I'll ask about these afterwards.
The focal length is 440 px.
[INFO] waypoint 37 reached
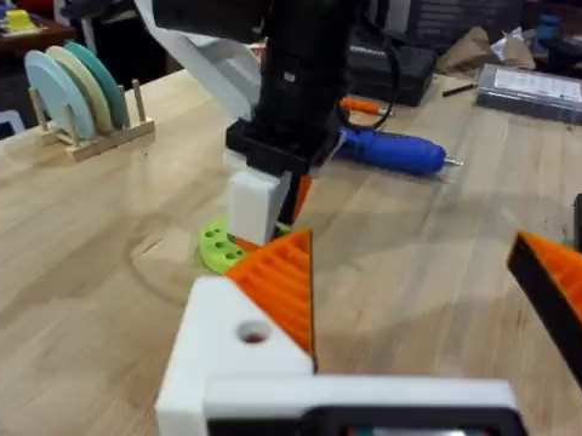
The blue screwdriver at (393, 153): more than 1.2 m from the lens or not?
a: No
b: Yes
a: No
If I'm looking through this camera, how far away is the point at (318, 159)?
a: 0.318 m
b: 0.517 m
a: 0.318 m
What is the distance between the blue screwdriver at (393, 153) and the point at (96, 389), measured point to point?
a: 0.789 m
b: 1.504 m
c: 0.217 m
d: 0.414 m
d: 0.414 m
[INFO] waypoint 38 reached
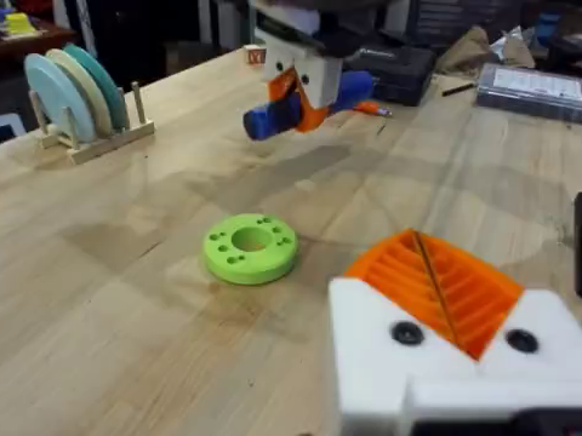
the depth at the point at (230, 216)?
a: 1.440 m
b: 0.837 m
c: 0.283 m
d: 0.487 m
d: 0.487 m
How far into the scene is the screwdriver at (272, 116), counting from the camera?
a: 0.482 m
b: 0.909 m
a: 0.482 m
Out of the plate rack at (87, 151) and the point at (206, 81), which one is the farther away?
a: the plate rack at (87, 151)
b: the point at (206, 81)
b: the point at (206, 81)
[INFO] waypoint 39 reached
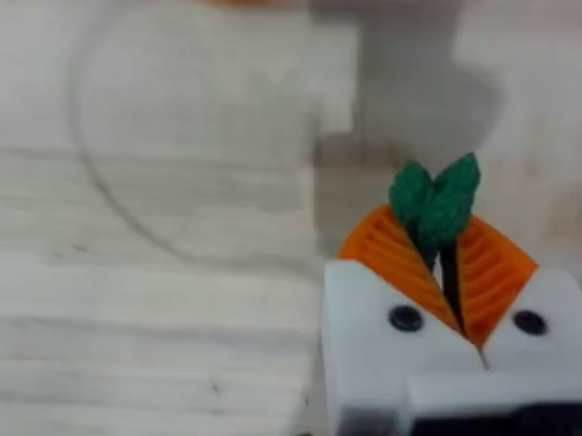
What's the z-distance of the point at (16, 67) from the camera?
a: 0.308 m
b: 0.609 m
a: 0.308 m
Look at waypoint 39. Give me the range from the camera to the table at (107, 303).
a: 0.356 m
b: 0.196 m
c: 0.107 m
a: 0.356 m
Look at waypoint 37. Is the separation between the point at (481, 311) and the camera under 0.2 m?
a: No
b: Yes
a: No
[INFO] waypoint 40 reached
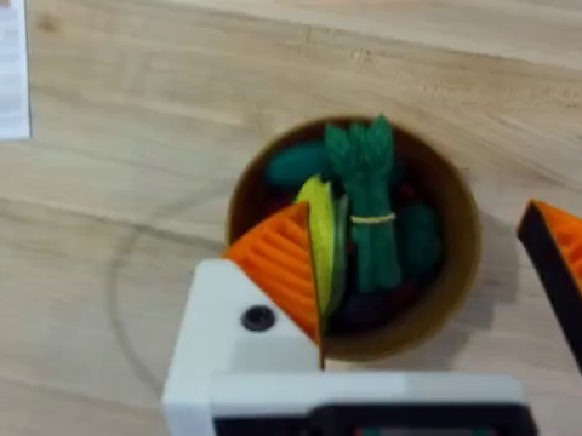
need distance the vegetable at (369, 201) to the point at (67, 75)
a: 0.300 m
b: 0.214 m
a: 0.300 m
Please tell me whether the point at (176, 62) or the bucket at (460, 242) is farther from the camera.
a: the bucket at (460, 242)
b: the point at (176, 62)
b: the point at (176, 62)
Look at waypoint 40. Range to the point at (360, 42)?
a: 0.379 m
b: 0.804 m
a: 0.379 m
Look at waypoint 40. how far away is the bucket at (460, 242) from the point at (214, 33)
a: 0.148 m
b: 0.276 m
b: 0.276 m
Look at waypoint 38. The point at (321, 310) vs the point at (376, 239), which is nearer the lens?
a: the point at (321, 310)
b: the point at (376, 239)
a: the point at (321, 310)
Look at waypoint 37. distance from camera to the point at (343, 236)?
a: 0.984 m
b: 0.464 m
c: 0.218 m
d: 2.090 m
b: 0.464 m
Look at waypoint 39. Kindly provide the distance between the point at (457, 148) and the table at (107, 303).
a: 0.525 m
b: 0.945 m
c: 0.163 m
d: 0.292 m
d: 0.292 m
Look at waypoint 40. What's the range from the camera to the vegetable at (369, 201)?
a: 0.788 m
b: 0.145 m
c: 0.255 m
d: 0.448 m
c: 0.255 m
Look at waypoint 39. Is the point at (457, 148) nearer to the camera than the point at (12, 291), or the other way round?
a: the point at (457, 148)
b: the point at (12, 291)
a: the point at (457, 148)
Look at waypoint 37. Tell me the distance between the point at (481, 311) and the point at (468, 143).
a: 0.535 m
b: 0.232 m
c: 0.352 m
c: 0.352 m
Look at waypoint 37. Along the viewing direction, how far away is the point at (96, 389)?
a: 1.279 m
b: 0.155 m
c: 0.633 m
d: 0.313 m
d: 0.313 m
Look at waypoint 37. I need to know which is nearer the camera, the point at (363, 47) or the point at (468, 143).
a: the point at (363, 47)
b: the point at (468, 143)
b: the point at (468, 143)
